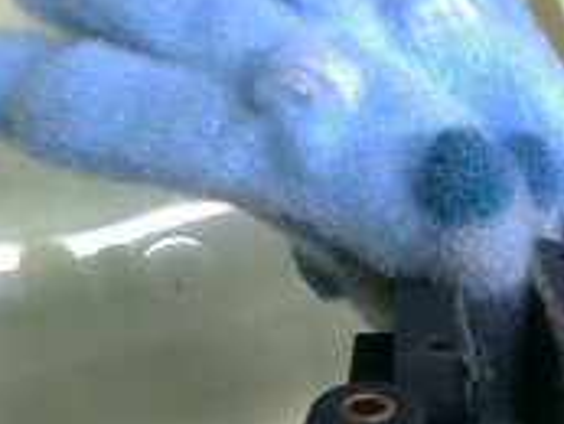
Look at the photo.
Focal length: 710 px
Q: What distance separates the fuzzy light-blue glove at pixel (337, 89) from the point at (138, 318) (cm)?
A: 12.7 centimetres
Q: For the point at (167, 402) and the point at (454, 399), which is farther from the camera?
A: the point at (167, 402)
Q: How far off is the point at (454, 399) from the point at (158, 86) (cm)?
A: 5.1 centimetres
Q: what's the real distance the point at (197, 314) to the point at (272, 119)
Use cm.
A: 12.6 centimetres
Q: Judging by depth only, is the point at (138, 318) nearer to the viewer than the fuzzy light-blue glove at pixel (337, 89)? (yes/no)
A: no
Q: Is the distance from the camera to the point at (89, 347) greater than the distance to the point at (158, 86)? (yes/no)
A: yes
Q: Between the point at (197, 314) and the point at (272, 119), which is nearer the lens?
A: the point at (272, 119)
